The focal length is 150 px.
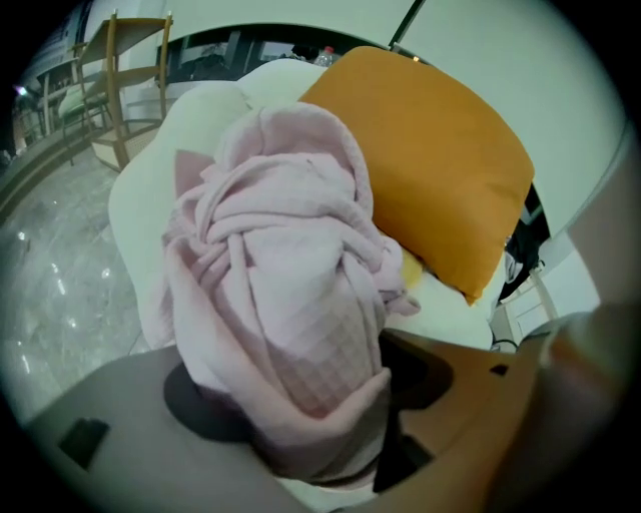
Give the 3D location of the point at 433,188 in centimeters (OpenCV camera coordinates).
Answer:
(16.1, -9.7, 17.5)

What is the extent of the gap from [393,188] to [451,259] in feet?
0.486

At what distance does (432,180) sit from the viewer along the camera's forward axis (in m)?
0.173

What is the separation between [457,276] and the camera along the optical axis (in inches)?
8.24

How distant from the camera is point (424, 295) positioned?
0.216m

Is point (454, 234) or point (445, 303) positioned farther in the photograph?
point (445, 303)

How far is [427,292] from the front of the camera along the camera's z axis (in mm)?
221

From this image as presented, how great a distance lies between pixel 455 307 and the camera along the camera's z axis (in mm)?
209

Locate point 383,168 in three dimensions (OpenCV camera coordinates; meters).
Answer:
(0.092, -0.130, 0.195)

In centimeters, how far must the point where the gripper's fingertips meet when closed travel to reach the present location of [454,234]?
22.5

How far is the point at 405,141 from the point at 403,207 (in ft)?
0.330

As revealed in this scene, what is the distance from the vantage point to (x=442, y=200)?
17.5cm

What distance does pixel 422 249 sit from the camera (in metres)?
0.223

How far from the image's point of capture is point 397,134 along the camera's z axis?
0.570 ft

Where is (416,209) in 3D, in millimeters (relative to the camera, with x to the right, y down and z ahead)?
(142, -70, 197)

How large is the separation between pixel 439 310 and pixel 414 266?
86 mm

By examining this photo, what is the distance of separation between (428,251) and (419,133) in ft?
0.611

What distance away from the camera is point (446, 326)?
18.7 cm

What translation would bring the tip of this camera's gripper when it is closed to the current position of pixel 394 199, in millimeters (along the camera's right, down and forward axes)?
(103, -139, 96)

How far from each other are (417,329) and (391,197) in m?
0.196

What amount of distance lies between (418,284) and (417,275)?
0.016 meters

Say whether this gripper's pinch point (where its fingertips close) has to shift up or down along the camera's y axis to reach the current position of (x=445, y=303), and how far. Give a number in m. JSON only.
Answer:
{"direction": "down", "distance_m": 0.027}
